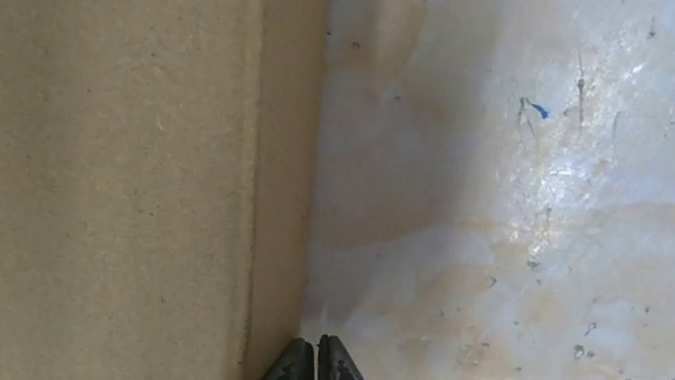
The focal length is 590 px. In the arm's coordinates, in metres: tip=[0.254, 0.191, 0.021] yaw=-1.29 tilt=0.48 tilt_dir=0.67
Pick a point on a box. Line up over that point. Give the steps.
Box: at (34, 95)
Spot straight below the gripper: (321, 331)
Gap right in the image ~ -0.046 m
Gap up in the image ~ 0.064 m
Image right, in the arm's axes = (cos(yaw), sin(yaw)) = (cos(-1.29), sin(-1.29)) = (0.277, -0.961)
Image up, in the arm's axes = (-sin(yaw), cos(yaw)) = (0.961, 0.277)
Move = gap right * image right + gap up * image up = -0.046 * (0.277, -0.961) + 0.064 * (0.961, 0.277) = (0.049, 0.062) m
Goal = tip + move = (0.254, 0.191) + (0.049, 0.062) = (0.303, 0.253) m
Distance to move = sqrt(0.049**2 + 0.062**2) = 0.079 m
Already lined up (within 0.02 m)? 0.079 >= 0.02, so no
